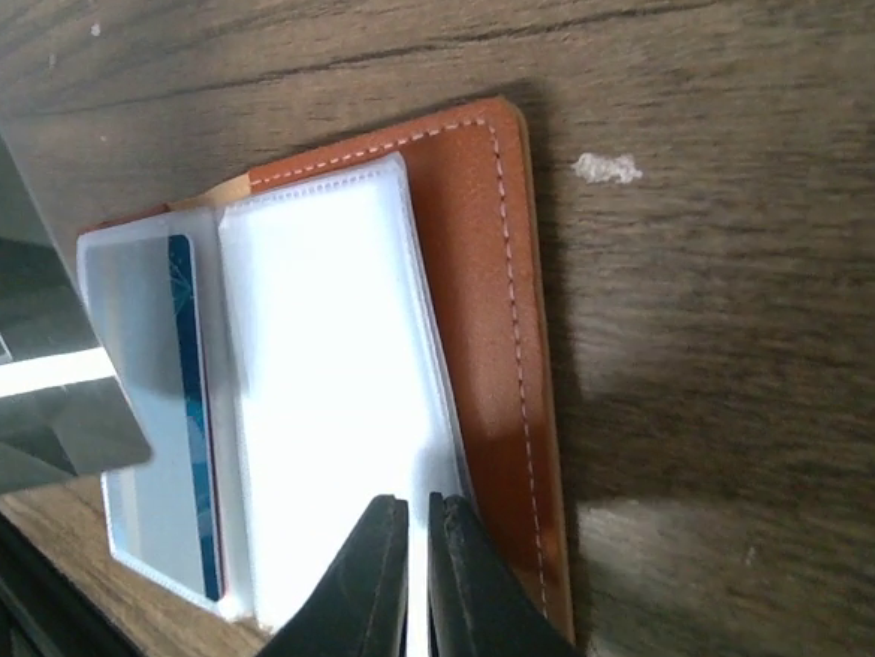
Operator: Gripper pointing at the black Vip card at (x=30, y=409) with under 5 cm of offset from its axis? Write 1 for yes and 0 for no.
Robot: 0
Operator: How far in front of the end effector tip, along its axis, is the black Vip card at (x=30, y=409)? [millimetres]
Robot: 25
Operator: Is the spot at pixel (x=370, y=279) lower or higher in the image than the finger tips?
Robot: higher
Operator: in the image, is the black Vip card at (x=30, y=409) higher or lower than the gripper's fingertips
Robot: higher
